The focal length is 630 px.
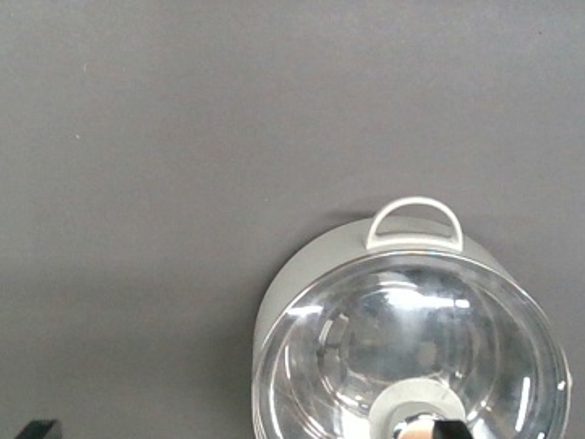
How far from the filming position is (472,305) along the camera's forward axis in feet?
1.78

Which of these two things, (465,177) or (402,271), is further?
(465,177)

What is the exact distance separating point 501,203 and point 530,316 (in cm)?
14.1

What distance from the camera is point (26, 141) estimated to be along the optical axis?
56.5cm

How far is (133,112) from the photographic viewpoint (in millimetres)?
561

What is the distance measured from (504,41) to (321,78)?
0.539 feet

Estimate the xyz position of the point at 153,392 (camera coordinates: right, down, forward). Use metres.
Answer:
(-0.137, 0.171, 0.612)

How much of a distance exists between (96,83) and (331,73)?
0.21 m

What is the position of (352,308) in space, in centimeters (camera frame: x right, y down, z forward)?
(5.3, 8.0, 56.3)

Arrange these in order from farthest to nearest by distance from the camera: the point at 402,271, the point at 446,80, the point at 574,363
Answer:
the point at 574,363 → the point at 446,80 → the point at 402,271

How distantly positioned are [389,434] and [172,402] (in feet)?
0.86

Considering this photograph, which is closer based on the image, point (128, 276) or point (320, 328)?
point (320, 328)

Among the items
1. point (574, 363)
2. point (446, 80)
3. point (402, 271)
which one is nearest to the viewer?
point (402, 271)

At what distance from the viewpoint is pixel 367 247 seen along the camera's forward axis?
0.47m

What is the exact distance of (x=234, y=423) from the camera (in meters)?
0.62

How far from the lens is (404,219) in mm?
510

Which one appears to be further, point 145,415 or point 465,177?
point 145,415

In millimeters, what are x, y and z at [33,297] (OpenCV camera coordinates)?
(-248, 74, 592)

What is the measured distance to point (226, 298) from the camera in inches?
23.44

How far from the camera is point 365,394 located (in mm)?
584

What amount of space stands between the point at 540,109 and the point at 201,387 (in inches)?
16.17

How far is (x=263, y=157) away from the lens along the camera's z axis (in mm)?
571

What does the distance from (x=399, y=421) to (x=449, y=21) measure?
342 millimetres
